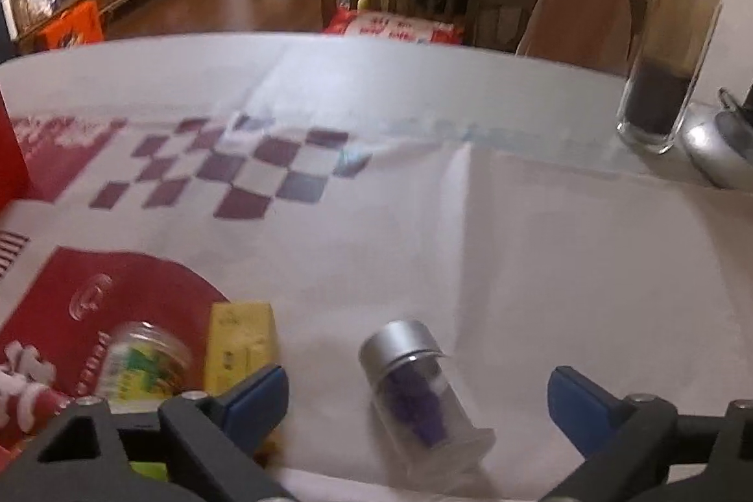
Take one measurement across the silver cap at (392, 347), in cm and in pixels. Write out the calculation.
Actual span ~ 3.6 cm
Opposite edges: (360, 361), (430, 333)
Span in the image = sqrt((430 - 360)**2 + (361 - 333)**2) = 75 px
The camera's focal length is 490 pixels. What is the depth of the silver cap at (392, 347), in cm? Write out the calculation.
Depth = focal length * actual span / span in the image = 490 * 3.6 / 75 = 23.5 cm
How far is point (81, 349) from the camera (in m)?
0.232
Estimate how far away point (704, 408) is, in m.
0.238
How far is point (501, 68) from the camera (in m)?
0.508
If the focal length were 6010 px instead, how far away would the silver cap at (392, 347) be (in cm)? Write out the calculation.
Depth = focal length * actual span / span in the image = 6010 * 3.6 / 75 = 288.5 cm
